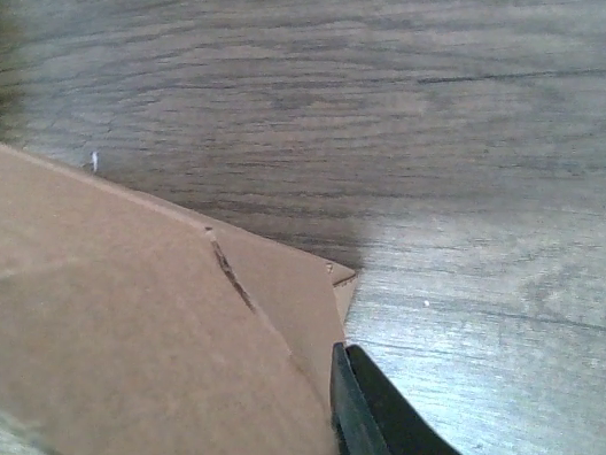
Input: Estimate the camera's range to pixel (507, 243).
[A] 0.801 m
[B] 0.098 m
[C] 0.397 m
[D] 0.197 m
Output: [D]
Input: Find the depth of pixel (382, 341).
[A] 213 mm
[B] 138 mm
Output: [A]
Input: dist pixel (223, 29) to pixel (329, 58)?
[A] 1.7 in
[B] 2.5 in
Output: [B]
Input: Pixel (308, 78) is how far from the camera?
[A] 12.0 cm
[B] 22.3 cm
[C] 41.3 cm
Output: [B]
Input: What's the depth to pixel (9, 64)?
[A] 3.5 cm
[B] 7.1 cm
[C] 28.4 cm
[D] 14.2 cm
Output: [C]
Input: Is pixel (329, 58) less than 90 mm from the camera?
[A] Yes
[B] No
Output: [B]
